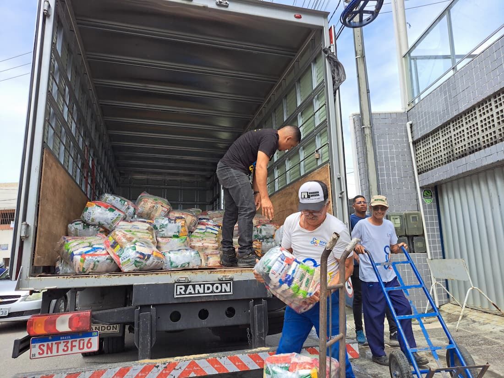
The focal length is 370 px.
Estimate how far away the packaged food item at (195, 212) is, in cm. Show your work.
Edge pixels: (188, 208), (201, 214)
Real size ≈ 23.5 cm
Size in the image = √((201 − 188)² + (214 − 208)²) = 14 px
Distance from the camera = focal length × real size / size in the image = 370 × 23.5 / 14 = 621.1 cm
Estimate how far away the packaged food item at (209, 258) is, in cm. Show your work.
Edge pixels: (199, 254), (220, 254)
Real size ≈ 20.0 cm
Size in the image = 220 − 199 = 21 px
Distance from the camera = focal length × real size / size in the image = 370 × 20.0 / 21 = 352.4 cm
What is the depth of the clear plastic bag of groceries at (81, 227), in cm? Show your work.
Edge pixels: (67, 228), (100, 228)
Real size ≈ 33.7 cm
Size in the image = 100 − 67 = 33 px
Distance from the camera = focal length × real size / size in the image = 370 × 33.7 / 33 = 377.8 cm
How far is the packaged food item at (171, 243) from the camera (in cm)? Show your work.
Edge pixels: (156, 244), (189, 243)
Real size ≈ 32.5 cm
Size in the image = √((189 − 156)² + (244 − 243)²) = 33 px
Distance from the camera = focal length × real size / size in the image = 370 × 32.5 / 33 = 364.4 cm
